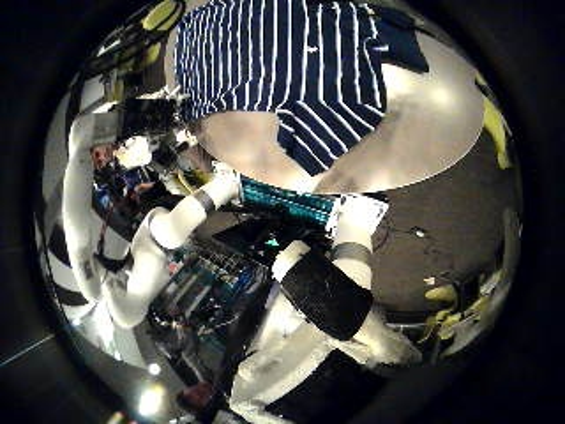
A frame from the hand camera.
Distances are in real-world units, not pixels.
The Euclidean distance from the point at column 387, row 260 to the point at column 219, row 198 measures 176 centimeters.
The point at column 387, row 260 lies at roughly 119 centimeters from the camera.
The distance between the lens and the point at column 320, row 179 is 27 centimeters.
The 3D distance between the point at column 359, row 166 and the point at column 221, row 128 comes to 34 centimeters.
